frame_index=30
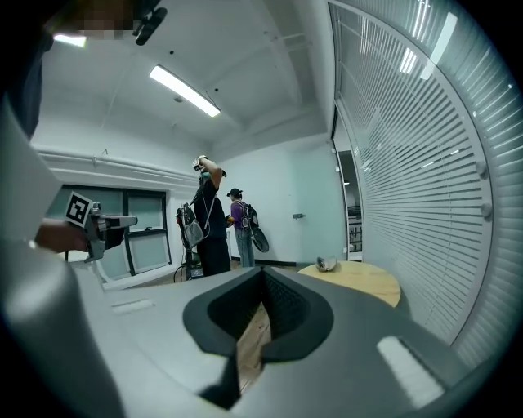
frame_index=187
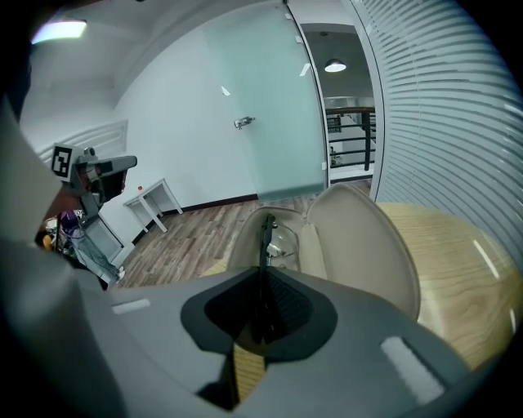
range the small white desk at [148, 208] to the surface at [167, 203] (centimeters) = 54
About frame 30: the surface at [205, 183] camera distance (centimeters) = 102
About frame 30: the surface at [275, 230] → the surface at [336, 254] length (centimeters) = 120
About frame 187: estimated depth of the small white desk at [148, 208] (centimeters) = 149
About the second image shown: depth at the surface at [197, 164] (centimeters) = 151
